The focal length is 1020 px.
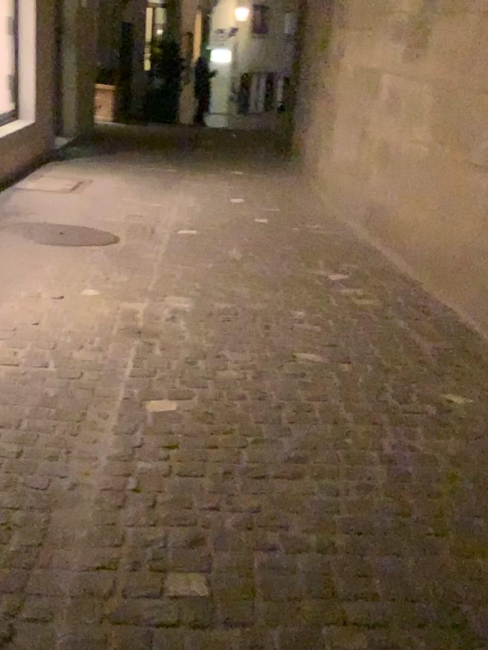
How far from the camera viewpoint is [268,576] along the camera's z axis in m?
2.54

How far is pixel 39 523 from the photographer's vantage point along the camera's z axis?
2.73m

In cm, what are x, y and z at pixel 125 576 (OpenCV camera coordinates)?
(-30, 63, 251)

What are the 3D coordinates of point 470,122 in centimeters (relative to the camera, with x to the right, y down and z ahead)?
(109, -98, 505)

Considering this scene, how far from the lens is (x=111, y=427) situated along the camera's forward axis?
3400 mm

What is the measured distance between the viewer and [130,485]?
9.81 feet

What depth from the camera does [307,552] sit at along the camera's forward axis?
2.66 meters

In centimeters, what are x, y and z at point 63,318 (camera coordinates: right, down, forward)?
(-81, -3, 453)

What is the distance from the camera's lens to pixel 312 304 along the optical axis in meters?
4.96

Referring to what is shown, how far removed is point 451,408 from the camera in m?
3.69

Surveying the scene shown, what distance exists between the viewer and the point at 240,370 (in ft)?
13.2

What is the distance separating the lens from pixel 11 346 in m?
4.12
